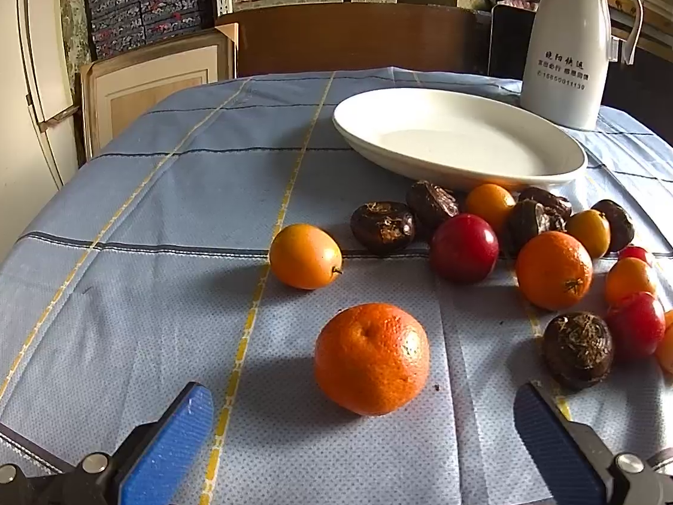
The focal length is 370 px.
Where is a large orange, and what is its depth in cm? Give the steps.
Pixel: (372, 358)
Edges: (314, 359), (429, 359)
Apparent size = 429 - 314 = 115 px
Physical size ≈ 4.5 cm
Distance = focal length × physical size / apparent size = 370 × 4.5 / 115 = 14.5 cm
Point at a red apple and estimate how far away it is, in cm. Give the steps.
Pixel: (465, 250)
Edges: (449, 280), (480, 217)
Apparent size = √((480 - 449)² + (280 - 217)²) = 70 px
Physical size ≈ 4.1 cm
Distance = focal length × physical size / apparent size = 370 × 4.1 / 70 = 21.7 cm
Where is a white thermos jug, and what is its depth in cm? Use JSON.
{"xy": [569, 53], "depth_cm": 40.4}
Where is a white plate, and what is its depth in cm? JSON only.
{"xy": [449, 139], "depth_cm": 37.4}
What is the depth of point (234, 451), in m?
0.138
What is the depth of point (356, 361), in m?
0.133
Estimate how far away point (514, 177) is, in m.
0.241
